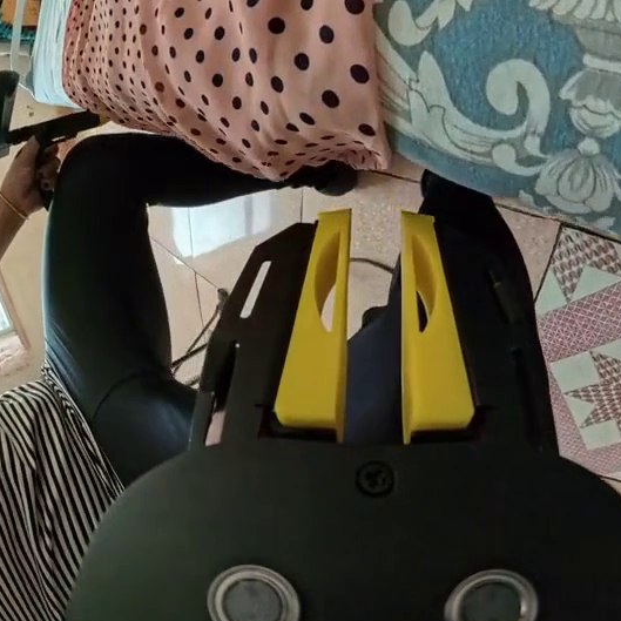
[INFO] less depth (the spot at pixel (380, 86) vs the spot at pixel (507, 39)): The spot at pixel (507, 39)
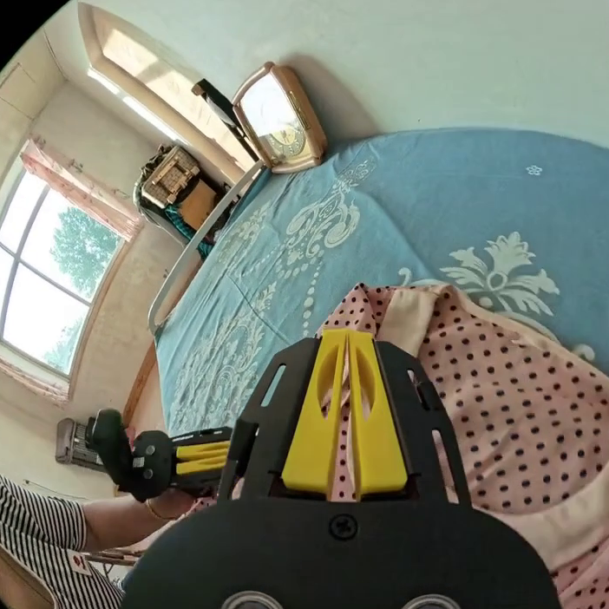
[INFO] less depth (the spot at pixel (299, 463) vs the spot at pixel (204, 317)): The spot at pixel (299, 463)
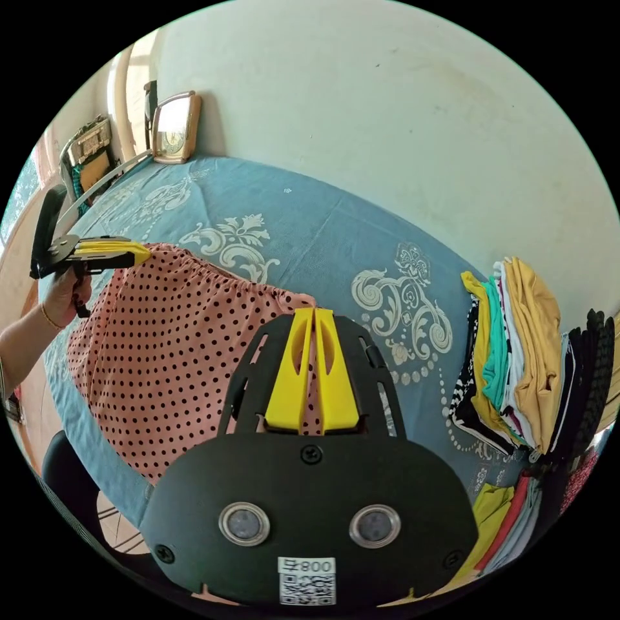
[INFO] less depth (the spot at pixel (434, 290) vs the spot at pixel (449, 447)): The spot at pixel (449, 447)
